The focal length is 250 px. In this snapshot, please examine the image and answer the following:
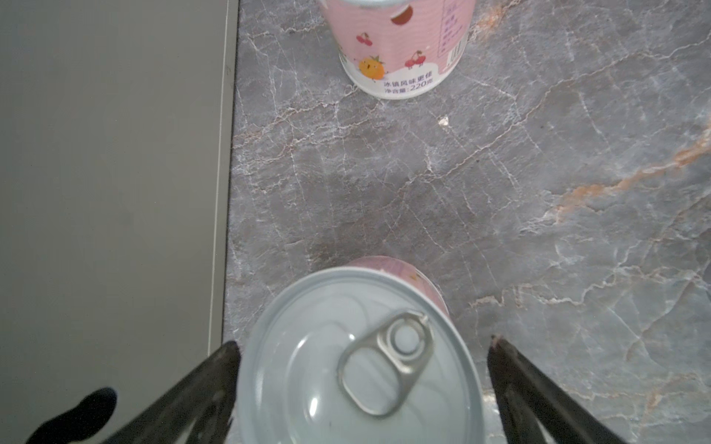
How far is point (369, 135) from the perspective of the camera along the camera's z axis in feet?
0.47

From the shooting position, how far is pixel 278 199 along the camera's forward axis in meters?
0.15

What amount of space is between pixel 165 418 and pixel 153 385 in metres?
0.07

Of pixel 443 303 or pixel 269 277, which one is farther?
pixel 269 277

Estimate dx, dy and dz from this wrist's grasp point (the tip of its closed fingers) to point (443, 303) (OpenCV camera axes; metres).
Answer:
(0.041, -0.007, 0.033)

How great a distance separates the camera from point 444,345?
0.07 meters

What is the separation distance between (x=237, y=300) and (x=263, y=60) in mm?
144

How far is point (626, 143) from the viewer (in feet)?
0.40

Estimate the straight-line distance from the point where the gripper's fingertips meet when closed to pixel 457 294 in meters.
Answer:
0.06

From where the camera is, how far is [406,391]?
0.07m

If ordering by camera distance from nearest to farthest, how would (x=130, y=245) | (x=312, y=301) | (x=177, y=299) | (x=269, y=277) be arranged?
(x=312, y=301), (x=130, y=245), (x=177, y=299), (x=269, y=277)

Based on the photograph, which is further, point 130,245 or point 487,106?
point 487,106

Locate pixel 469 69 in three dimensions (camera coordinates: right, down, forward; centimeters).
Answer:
(5.7, -7.4, 13.8)

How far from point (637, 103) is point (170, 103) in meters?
0.23

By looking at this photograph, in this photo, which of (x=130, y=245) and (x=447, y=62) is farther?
(x=447, y=62)

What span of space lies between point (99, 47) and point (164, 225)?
68 mm

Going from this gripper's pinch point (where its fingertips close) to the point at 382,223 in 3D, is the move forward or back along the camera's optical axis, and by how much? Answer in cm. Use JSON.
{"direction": "forward", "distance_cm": 4.5}

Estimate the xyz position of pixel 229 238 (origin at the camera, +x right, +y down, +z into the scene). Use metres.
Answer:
(-0.085, 0.015, 0.156)

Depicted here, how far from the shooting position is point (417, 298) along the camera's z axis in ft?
0.24

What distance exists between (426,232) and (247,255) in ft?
0.35

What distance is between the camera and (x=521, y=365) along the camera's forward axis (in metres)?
0.08

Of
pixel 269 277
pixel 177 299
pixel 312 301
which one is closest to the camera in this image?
pixel 312 301

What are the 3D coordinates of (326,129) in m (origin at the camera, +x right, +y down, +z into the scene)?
(-0.023, -0.047, 0.150)

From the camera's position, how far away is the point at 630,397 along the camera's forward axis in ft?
0.37

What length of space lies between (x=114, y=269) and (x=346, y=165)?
4.33 inches

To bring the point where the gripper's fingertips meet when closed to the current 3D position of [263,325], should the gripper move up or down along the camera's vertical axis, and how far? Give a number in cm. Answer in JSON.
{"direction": "up", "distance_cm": 1.8}

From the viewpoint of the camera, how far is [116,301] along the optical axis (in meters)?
0.10
